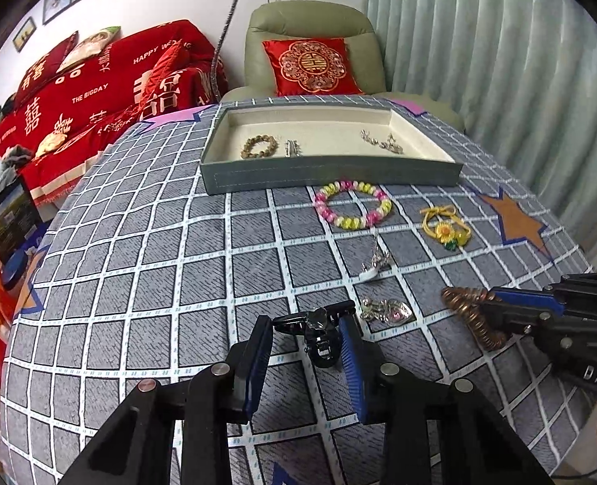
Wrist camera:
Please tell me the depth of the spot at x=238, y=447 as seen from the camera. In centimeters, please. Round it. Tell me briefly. Around 9 centimetres.
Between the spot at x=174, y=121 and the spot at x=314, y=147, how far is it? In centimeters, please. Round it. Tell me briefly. 35 centimetres
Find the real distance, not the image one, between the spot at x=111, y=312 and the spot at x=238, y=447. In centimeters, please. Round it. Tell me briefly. Just about 13 centimetres.
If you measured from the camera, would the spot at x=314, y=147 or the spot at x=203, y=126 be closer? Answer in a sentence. The spot at x=314, y=147 sits closer.
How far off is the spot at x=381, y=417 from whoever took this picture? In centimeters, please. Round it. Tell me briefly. Roughly 6 centimetres.
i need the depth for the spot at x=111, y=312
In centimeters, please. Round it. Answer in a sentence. I'd say 14 centimetres.
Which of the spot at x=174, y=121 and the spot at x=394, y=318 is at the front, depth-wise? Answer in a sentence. That would be the spot at x=394, y=318.
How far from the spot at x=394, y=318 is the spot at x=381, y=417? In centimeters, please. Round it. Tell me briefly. Looks like 9 centimetres.
